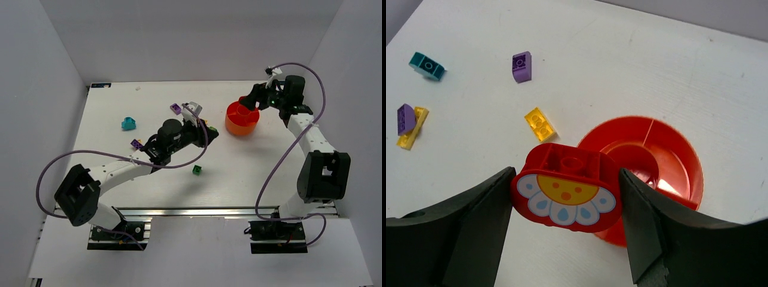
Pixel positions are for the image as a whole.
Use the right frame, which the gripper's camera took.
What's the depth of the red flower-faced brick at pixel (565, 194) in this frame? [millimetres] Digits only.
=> 125
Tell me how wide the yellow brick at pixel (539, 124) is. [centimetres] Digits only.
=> 3.3
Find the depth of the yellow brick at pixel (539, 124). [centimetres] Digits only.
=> 40.9
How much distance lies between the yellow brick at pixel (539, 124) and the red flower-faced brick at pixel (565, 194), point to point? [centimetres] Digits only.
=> 29.7
